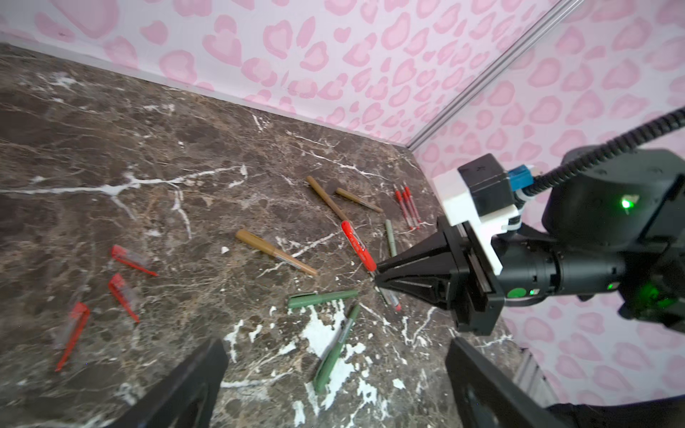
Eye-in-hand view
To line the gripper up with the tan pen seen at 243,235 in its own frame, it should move 125mm to the left and 93mm down.
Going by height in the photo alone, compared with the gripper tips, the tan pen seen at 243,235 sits higher.
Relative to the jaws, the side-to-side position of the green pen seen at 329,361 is 3mm to the left.
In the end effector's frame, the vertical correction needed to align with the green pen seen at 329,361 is 233mm down.
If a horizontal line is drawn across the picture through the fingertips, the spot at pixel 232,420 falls below it.
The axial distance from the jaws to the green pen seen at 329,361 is 150mm.
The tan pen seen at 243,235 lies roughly 283mm from the fingertips.
